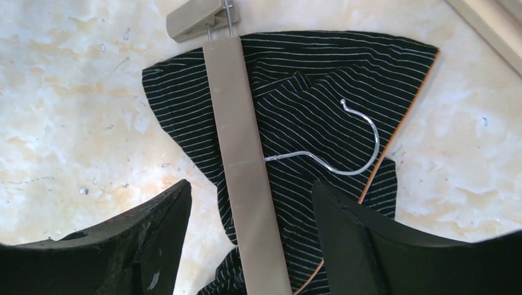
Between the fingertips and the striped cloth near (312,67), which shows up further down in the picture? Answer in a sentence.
In the picture, the fingertips appear further down.
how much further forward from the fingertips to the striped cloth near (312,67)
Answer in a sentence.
Measured along the approach axis, the fingertips are short of the striped cloth near (312,67) by 9.1 cm.
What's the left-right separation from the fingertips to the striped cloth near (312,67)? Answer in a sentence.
Compared with the fingertips, the striped cloth near (312,67) sits off to the side by 4.2 cm to the right.
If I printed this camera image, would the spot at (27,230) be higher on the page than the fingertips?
No.
